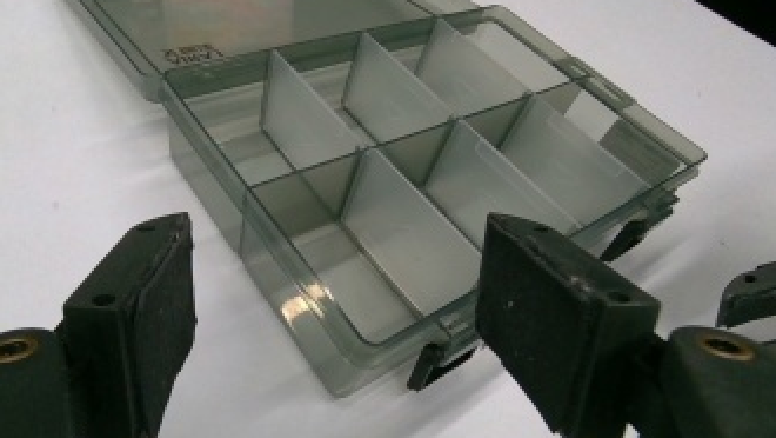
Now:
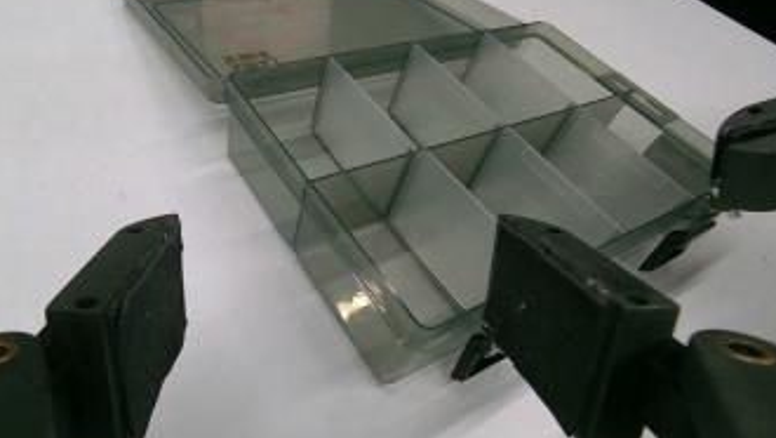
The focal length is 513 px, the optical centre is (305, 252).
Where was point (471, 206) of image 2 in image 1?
[421, 205]
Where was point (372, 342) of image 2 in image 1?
[323, 355]
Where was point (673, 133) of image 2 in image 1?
[631, 118]
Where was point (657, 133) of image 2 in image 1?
[614, 119]
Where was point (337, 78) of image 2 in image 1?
[281, 72]
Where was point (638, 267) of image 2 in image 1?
[598, 258]
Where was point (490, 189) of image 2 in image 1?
[445, 185]
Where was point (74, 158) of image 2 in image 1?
[0, 167]
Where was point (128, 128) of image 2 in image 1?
[61, 131]
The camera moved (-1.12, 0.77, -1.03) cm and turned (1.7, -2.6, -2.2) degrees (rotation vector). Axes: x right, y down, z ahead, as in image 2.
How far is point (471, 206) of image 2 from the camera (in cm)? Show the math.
Match in image 1: (421, 205)
Lens distortion: small
Corrected for the turn = (421, 205) rotated by (-1.7, 2.6, 2.2) degrees = (447, 225)
Shift in x = 447 - 471 = -24 px
Pixels from centre = 447 - 305 = 142 px
Depth = (focal length * move right - pixels from centre * move ahead) / shift = (513 * (-1.12) - 142 * (-1.03)) / (-24) = (-574.56 - (-146.26)) / (-24) = -428.3 / (-24) = 17.8 cm
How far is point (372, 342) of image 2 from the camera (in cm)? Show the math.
Match in image 1: (323, 355)
Lens distortion: small
Corrected for the turn = (323, 355) rotated by (-1.7, 2.6, 2.2) degrees = (342, 372)
Shift in x = 342 - 372 = -30 px
Pixels from centre = 342 - 305 = 37 px
Depth = (focal length * move right - pixels from centre * move ahead) / shift = (513 * (-1.12) - 37 * (-1.03)) / (-30) = (-574.56 - (-38.11)) / (-30) = -536.45 / (-30) = 17.9 cm
